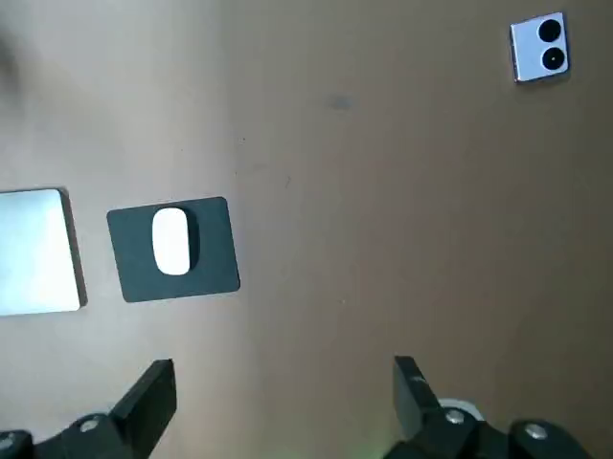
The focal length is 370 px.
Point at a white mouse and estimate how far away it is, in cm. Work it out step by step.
Location: (170, 236)
Opposite edges: (168, 207), (172, 274)
Size in pixels = sqrt((172 - 168)^2 + (274 - 207)^2) = 67 px
Real size: about 11.1 cm
Depth = focal length * real size / size in pixels = 370 * 11.1 / 67 = 61.3 cm
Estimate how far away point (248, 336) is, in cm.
64.7
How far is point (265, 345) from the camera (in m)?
0.649
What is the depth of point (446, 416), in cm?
10.0
